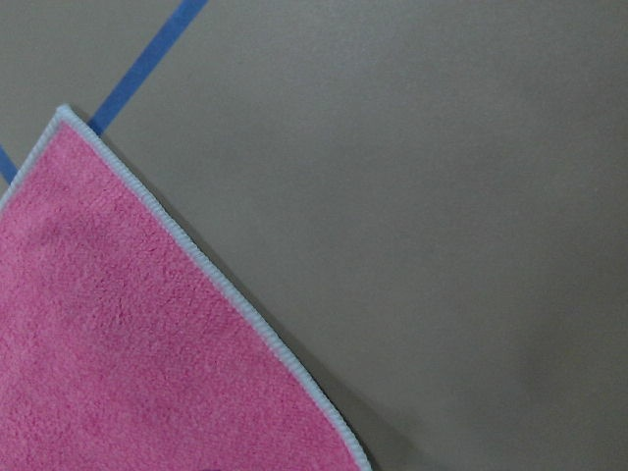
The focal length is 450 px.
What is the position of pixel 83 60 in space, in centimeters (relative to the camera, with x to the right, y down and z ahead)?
(-11.3, -8.5, 22.1)

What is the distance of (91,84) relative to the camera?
0.221 m

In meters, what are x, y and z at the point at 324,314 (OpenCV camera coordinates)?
(0.004, 0.033, 0.187)

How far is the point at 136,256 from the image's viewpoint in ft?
0.704

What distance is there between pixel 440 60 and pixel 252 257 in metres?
0.109

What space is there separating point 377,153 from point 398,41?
0.140ft

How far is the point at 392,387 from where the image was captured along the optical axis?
179 mm

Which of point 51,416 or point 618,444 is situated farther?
point 51,416

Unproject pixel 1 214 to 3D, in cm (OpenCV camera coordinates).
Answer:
(-16.9, -1.1, 24.4)

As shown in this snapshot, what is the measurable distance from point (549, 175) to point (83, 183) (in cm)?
20.7

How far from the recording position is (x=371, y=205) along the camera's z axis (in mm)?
179

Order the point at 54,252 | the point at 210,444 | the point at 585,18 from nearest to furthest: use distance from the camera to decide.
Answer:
the point at 585,18 < the point at 210,444 < the point at 54,252

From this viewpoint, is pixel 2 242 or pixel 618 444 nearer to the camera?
pixel 618 444

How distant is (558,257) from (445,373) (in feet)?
0.193

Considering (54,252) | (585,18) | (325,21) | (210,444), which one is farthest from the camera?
(54,252)

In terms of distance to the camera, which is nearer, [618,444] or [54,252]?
[618,444]

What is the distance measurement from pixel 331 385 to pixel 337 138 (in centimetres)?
10.1

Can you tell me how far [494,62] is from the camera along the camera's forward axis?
0.162 meters

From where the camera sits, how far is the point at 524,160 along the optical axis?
160mm

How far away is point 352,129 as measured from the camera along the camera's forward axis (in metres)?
0.180

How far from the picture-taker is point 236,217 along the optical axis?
0.198 metres

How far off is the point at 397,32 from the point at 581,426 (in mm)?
158

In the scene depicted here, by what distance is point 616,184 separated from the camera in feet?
0.498
